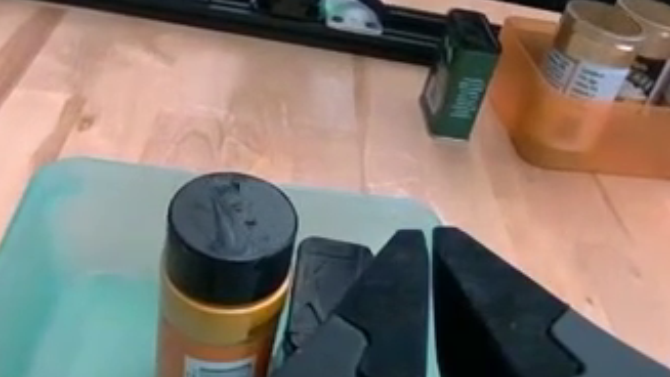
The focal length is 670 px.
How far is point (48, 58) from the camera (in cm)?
47.1
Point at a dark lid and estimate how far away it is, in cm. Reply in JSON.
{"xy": [228, 281], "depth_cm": 21.7}
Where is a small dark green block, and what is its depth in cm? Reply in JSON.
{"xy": [455, 99], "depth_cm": 48.0}
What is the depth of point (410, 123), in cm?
50.7
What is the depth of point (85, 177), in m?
0.29
